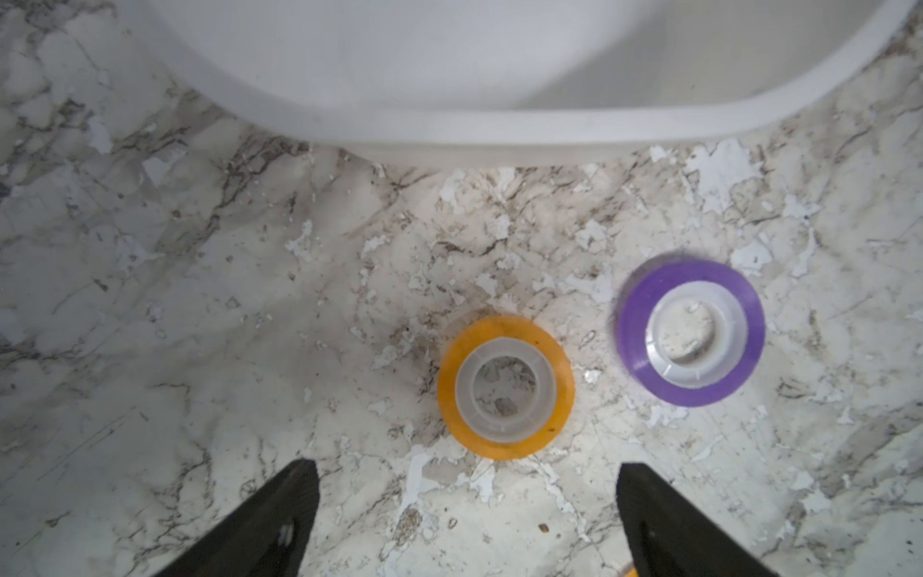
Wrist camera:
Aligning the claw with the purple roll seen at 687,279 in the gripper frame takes 84 mm right and 37 mm up.
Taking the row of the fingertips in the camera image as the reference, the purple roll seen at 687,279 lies above it.
